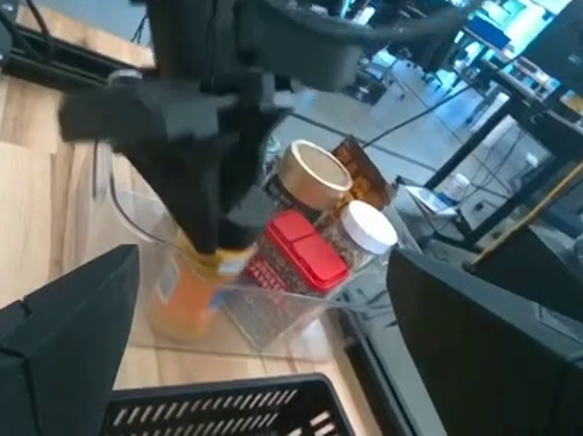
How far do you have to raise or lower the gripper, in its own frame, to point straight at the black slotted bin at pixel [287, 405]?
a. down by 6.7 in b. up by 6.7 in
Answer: a
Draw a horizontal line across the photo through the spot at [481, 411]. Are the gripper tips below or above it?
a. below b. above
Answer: b
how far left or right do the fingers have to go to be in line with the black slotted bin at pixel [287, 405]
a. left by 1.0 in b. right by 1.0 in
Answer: b
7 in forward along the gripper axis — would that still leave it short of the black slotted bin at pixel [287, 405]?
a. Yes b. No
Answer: b
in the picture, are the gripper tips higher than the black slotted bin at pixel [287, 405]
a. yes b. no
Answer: a
